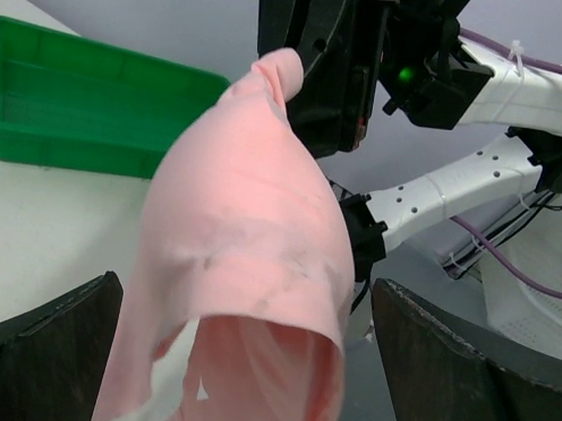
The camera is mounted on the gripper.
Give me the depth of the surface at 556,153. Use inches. I'd estimate 19.4 inches.
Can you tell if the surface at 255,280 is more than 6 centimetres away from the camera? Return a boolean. true
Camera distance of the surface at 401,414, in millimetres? The surface at 401,414 sits about 118 millimetres away.
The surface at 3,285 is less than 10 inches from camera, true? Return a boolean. false
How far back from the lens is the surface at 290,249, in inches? 5.0 inches from the camera.
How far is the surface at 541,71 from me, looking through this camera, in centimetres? Somewhere near 42.0 centimetres.
